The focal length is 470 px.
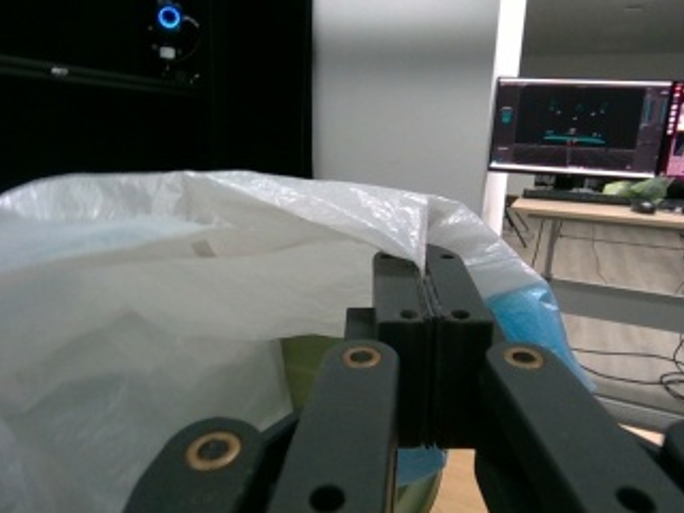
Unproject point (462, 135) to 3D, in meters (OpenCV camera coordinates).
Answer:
(0.471, -0.470, 1.780)

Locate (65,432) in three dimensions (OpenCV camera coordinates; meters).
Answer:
(-0.110, 0.070, 0.190)

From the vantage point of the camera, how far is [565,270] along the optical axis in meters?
3.30

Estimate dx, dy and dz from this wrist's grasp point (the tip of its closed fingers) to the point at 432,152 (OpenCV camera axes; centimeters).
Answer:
(34.8, -42.3, 172.5)

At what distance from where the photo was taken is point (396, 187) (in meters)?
1.92

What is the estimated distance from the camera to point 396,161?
6.233ft

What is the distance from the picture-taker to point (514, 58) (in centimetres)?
203.8

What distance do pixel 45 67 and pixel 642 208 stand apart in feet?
5.46

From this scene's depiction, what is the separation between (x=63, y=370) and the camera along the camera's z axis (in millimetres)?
186

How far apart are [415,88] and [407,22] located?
9.61 inches

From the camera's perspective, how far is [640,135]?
1.62m

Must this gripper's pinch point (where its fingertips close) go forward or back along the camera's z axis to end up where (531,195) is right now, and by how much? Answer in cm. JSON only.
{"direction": "forward", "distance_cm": 156.1}

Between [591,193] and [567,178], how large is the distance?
13.1 cm

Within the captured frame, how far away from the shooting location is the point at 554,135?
1.72 meters

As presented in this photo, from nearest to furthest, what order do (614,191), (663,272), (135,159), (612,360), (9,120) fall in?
(9,120)
(135,159)
(614,191)
(612,360)
(663,272)

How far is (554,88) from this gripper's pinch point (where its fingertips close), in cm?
186.8

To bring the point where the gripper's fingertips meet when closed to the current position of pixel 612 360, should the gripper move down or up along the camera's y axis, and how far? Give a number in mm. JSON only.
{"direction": "down", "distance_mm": 457}

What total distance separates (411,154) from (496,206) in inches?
22.78

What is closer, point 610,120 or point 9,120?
point 9,120

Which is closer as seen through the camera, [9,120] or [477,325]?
[477,325]

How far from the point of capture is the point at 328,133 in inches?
78.32

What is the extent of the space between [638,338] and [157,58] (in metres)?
2.39

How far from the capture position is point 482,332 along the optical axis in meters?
0.08

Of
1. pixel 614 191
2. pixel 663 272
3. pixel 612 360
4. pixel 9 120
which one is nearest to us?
pixel 9 120

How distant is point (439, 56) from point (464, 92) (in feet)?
0.55

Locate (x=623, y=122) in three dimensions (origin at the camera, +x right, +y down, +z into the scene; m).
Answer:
(1.034, -0.492, 1.635)

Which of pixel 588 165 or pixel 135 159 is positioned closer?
pixel 135 159
